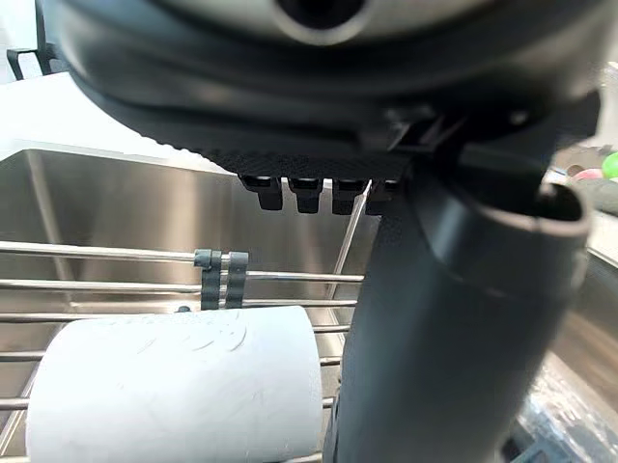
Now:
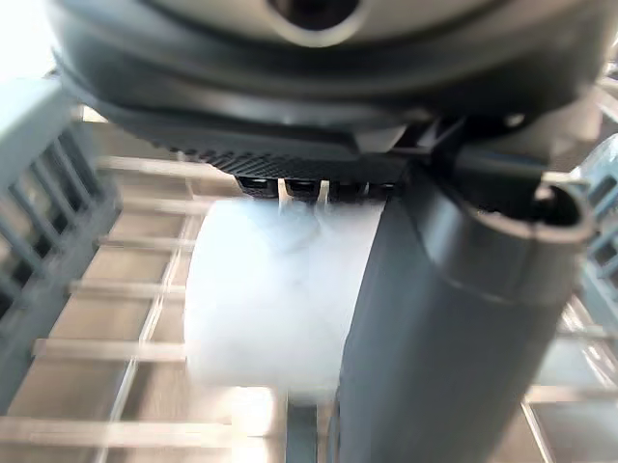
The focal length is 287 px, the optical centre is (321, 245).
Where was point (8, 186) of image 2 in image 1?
out of view
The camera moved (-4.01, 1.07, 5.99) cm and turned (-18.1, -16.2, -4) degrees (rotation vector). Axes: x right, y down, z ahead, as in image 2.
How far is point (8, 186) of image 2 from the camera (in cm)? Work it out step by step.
Same point in image 1: out of view, so can't triangulate
Estimated depth ≈ 13.7 cm
